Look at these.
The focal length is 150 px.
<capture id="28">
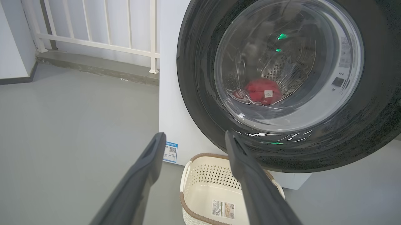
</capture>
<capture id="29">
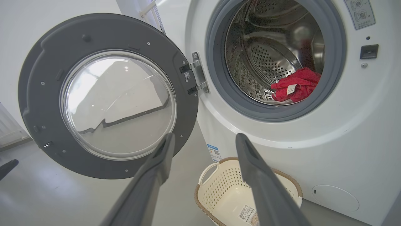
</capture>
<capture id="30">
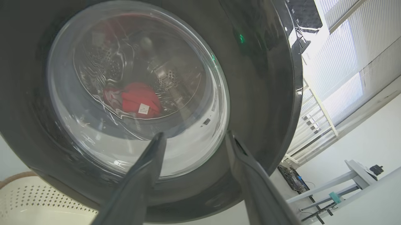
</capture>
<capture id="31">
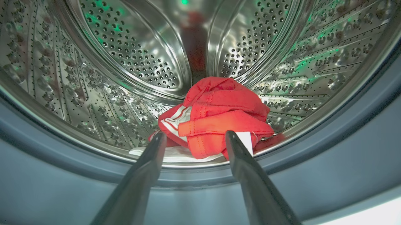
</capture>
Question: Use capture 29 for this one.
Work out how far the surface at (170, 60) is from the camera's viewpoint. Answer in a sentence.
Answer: Relative to the camera, the surface at (170, 60) sits at a depth of 41.8 centimeters.

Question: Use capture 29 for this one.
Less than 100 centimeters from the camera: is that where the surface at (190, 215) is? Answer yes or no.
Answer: Yes.

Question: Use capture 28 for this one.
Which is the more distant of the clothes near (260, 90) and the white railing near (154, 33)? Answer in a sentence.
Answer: In terms of distance to the camera, between the clothes near (260, 90) and the white railing near (154, 33) the larger belongs to the white railing.

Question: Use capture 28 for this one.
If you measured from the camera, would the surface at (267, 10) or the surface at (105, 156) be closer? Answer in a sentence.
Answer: Of the surface at (267, 10) and the surface at (105, 156), the camera is closer to the surface at (267, 10).

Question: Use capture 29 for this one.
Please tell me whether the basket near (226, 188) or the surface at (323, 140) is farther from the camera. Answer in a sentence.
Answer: Seen from the camera, of the basket near (226, 188) and the surface at (323, 140) the further one is the basket near (226, 188).

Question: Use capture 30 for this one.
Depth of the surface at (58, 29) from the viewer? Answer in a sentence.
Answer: Along the camera's viewing axis, the surface at (58, 29) is 17.9 centimeters out.

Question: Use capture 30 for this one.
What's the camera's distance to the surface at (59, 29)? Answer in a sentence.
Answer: The scene depth at the surface at (59, 29) is 18.0 centimeters.

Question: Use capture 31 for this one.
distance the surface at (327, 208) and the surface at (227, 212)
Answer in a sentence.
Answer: Measured point to point, the surface at (327, 208) and the surface at (227, 212) are 8.6 centimeters apart.

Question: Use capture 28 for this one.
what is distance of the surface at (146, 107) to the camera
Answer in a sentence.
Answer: By my estimate, the surface at (146, 107) is 92.9 centimeters from the camera.

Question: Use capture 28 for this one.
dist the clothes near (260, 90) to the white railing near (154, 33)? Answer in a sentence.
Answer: distance from the clothes near (260, 90) to the white railing near (154, 33) is roughly 83.5 centimeters

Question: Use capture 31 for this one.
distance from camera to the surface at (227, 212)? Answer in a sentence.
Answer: The scene depth at the surface at (227, 212) is 15.3 centimeters.

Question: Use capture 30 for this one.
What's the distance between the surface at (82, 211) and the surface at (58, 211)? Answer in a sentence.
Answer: The surface at (58, 211) lies at a distance from the surface at (82, 211) of about 5.9 centimeters.

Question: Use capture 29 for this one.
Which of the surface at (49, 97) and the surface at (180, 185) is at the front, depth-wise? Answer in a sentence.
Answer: Out of the surface at (49, 97) and the surface at (180, 185), closest to the camera is the surface at (49, 97).

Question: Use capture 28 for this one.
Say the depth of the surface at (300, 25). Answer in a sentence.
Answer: Measured from the camera, the surface at (300, 25) is 33.7 centimeters away.

